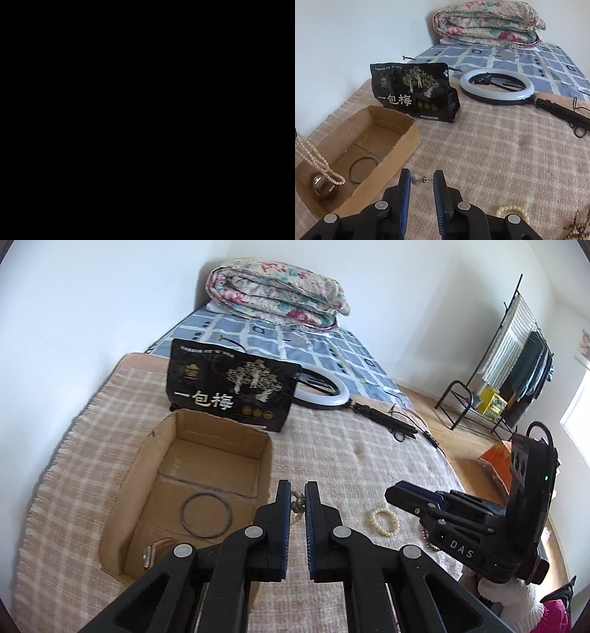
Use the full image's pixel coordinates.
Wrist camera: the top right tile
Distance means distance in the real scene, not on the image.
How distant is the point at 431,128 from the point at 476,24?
0.869 m

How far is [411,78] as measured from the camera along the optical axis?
1.228 feet

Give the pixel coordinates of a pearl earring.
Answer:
[416,179]

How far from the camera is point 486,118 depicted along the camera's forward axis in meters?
0.396

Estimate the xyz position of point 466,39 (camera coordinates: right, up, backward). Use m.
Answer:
(0.169, 0.530, -1.004)

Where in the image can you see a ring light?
(496,88)

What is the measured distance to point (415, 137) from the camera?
1.050 ft

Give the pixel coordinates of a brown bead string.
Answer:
(583, 228)

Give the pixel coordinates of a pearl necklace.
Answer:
(315, 161)

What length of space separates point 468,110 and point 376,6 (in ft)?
2.044

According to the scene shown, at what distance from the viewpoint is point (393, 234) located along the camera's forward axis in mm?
59

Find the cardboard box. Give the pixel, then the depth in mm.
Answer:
(409,142), 305 mm

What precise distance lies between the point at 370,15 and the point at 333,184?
67.0 cm

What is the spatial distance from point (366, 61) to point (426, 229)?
65.4 centimetres

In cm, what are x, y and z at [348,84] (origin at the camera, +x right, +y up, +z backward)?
(-35.4, 14.2, -55.9)

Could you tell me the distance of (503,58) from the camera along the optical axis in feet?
2.571

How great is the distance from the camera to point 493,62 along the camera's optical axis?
0.741m

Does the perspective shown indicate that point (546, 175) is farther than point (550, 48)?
No

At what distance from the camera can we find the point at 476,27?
93.9 centimetres

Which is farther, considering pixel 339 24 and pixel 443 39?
pixel 443 39

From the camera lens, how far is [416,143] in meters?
0.331

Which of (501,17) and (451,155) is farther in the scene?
(501,17)
